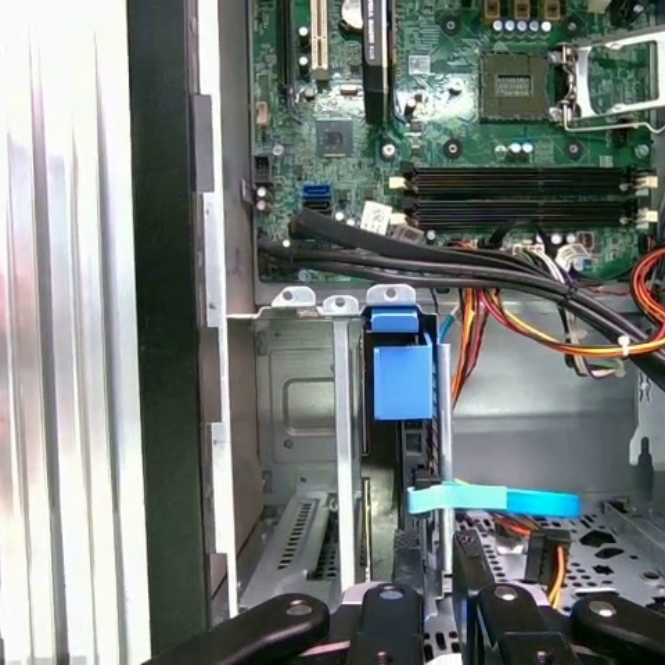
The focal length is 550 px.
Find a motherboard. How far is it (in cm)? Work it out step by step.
Location: (408, 114)
Endpoints: (254, 138), (650, 138)
Apparent span = 650 - 254 = 396 px
Actual span: about 24.3 cm
Depth = focal length * actual span / apparent span = 550 * 24.3 / 396 = 33.8 cm
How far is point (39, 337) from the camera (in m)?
0.343
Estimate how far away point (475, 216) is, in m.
0.328
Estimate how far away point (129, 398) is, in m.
0.348
